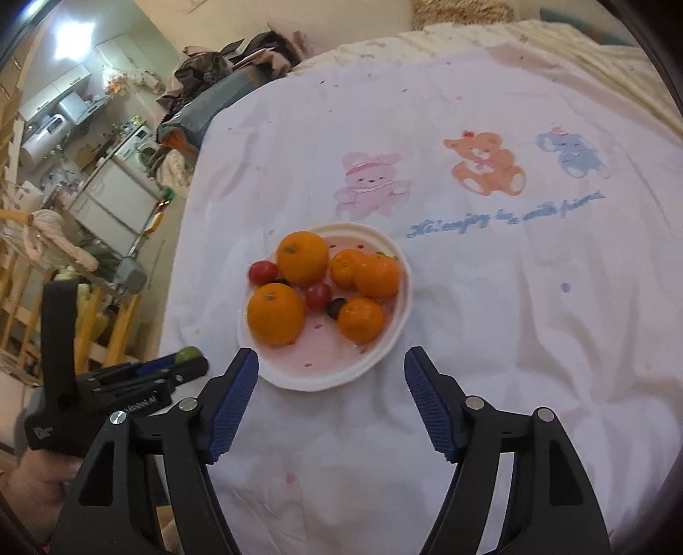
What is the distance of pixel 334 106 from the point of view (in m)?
0.47

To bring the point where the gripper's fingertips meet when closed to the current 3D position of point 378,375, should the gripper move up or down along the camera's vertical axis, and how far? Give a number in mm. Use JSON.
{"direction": "down", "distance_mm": 46}

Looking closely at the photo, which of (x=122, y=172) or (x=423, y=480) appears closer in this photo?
(x=423, y=480)

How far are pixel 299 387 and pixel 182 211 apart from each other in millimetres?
2164

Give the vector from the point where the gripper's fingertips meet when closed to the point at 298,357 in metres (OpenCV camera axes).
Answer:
(-0.035, 0.040, 0.135)

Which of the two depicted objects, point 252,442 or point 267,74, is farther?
point 267,74

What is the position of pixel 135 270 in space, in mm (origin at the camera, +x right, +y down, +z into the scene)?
(-1400, -100, 1512)

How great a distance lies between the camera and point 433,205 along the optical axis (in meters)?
0.28

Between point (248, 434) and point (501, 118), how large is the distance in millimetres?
569

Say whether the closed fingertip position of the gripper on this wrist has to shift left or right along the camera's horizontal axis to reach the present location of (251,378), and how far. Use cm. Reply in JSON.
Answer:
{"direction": "left", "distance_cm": 3.6}

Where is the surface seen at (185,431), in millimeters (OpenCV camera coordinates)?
(-44, 45, 62)

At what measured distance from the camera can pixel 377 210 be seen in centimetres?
32.0

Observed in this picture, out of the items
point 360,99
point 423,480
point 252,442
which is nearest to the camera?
point 423,480

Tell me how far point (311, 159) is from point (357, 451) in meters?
0.43

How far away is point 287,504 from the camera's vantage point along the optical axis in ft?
0.57

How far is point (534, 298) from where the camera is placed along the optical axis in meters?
0.19

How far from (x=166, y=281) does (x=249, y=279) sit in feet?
4.79

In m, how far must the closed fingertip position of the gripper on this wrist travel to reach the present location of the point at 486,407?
0.08

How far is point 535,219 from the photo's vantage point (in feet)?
0.72

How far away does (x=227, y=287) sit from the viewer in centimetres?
33.9

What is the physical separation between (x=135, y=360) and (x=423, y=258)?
1.55 m

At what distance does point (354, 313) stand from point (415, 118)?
1.218 feet

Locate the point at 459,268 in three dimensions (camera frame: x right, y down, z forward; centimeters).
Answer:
(12.5, -1.5, 23.6)

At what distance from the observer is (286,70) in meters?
0.72

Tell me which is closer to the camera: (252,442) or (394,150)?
(252,442)

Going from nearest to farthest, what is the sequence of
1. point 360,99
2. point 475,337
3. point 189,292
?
point 475,337, point 189,292, point 360,99

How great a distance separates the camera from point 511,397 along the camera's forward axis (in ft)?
0.53
